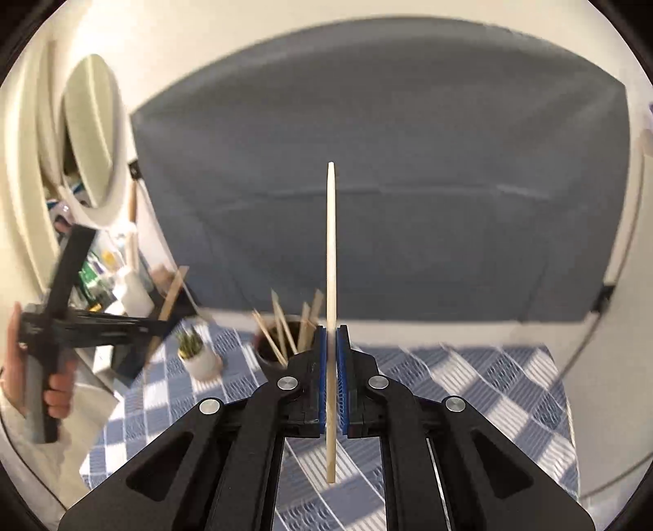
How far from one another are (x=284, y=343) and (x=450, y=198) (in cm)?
36.3

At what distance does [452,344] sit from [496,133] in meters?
0.422

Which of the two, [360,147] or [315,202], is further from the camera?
[315,202]

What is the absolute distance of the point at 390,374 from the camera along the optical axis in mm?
455

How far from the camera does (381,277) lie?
1.622 ft

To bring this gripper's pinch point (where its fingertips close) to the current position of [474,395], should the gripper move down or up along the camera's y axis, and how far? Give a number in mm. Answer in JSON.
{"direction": "down", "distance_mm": 190}

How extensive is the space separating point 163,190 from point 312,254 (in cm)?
41.8

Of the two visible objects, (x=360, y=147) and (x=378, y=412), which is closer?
(x=378, y=412)

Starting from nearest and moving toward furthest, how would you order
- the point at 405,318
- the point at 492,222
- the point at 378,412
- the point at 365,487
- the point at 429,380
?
the point at 378,412 → the point at 365,487 → the point at 492,222 → the point at 429,380 → the point at 405,318

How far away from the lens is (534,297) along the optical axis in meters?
0.417

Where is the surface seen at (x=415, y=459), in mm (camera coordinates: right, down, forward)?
(22, 46, 48)

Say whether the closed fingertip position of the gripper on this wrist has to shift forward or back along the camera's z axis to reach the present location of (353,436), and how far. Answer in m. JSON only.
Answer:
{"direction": "back", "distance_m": 0.061}

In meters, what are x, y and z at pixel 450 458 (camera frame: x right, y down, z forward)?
(0.035, 0.052, 0.051)

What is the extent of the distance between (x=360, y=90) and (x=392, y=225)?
0.236 m

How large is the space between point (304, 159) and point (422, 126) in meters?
0.203

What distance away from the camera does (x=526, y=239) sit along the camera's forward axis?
35.9 centimetres

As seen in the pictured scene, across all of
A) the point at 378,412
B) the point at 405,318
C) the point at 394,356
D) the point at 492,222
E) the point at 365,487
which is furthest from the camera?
the point at 405,318

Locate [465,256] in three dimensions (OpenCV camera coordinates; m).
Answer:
(0.259, -0.032, 0.419)

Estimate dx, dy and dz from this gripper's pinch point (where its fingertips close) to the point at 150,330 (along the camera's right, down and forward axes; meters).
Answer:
(-0.179, 0.021, 0.078)

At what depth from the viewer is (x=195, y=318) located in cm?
73.5

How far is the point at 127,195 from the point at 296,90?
0.596 metres

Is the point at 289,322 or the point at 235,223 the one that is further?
the point at 235,223

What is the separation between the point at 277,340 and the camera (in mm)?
392

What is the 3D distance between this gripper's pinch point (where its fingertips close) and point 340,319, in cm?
46.8

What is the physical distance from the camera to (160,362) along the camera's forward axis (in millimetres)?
536

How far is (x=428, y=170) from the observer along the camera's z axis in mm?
355

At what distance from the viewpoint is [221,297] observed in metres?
0.666
